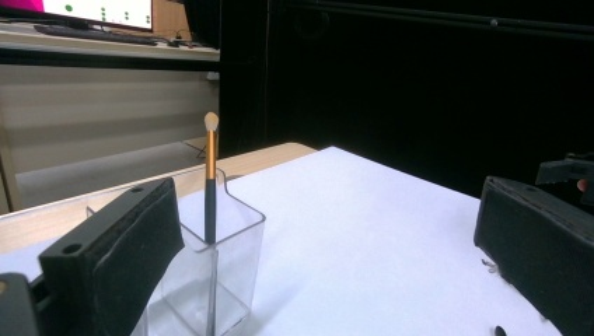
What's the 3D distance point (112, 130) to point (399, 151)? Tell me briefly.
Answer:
1.27 m or so.
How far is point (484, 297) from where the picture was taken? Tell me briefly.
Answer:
About 0.30 m from the camera.
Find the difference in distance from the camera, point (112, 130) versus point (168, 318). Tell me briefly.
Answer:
Point (112, 130) is 1.21 m farther back.
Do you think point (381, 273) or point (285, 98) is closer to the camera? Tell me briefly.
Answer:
Should be point (381, 273).
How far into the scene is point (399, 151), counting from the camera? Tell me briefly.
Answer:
1.26 m from the camera.
